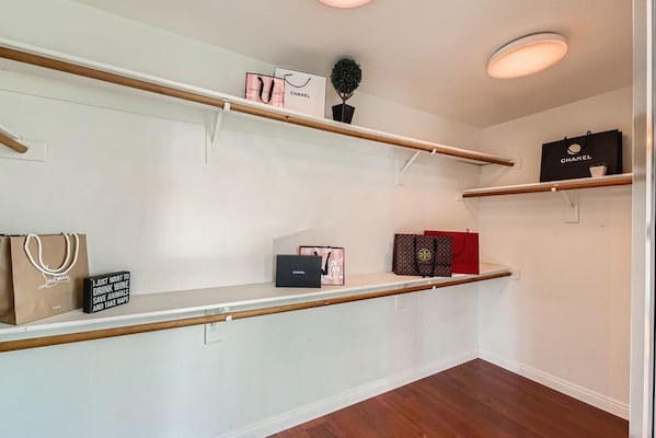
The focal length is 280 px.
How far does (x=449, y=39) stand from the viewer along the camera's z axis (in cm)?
142

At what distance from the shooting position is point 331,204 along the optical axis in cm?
184

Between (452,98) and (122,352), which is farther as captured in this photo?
(452,98)

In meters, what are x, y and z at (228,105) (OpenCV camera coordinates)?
(-0.43, -0.49, 1.23)

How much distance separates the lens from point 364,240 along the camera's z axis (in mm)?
1961

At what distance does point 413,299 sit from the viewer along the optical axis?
2.14 metres

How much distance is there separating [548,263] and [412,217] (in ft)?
3.50

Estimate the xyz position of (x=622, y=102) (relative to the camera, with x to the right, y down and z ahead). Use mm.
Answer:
(1867, -737, 1848)

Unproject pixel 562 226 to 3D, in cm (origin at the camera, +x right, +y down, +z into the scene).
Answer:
(170, 5, 210)

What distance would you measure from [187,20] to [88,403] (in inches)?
67.9

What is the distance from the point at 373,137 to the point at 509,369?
2.18 metres

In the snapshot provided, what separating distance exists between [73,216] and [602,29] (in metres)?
2.45

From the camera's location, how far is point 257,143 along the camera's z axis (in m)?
1.59

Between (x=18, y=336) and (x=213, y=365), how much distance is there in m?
0.75

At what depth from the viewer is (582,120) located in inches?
80.0

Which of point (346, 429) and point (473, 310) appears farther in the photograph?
point (473, 310)

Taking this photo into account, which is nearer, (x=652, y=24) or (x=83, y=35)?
(x=652, y=24)

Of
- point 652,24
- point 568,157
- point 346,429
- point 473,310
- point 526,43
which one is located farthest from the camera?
point 473,310

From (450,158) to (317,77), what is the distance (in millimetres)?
1291

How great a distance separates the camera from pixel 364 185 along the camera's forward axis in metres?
1.98

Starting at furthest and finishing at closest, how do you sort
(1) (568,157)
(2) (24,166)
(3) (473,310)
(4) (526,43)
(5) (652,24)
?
1. (3) (473,310)
2. (1) (568,157)
3. (4) (526,43)
4. (2) (24,166)
5. (5) (652,24)

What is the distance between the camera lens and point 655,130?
0.57m

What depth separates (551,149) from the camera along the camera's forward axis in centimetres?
210
